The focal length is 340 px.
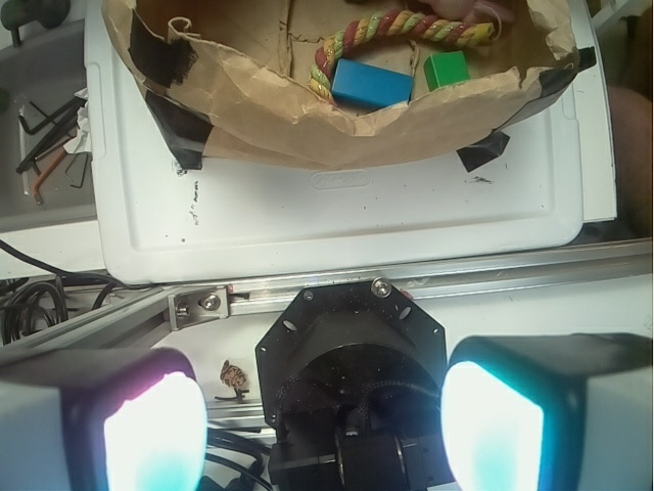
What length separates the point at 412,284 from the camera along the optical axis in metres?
0.274

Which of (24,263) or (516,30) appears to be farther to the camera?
(24,263)

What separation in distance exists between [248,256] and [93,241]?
0.149m

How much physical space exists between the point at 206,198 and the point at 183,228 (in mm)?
31

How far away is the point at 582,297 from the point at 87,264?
44.1 cm

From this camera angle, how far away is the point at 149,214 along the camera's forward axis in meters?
0.277

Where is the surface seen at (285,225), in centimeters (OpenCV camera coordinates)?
(-2.0, -2.0, 27.5)

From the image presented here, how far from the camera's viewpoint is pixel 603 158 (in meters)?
0.267

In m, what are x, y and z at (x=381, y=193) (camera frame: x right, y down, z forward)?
(0.057, -0.045, 0.271)

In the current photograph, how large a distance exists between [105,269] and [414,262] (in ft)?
0.881

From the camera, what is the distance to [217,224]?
277 mm

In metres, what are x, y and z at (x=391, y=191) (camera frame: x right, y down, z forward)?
(0.065, -0.047, 0.271)

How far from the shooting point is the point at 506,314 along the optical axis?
27.6 cm

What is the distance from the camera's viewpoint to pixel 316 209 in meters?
0.273

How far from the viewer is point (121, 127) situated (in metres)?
0.276

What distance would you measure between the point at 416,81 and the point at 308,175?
0.399 feet

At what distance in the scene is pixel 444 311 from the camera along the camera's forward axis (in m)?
0.277

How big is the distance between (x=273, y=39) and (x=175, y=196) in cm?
15.2

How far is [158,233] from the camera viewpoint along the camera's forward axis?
27.7 cm
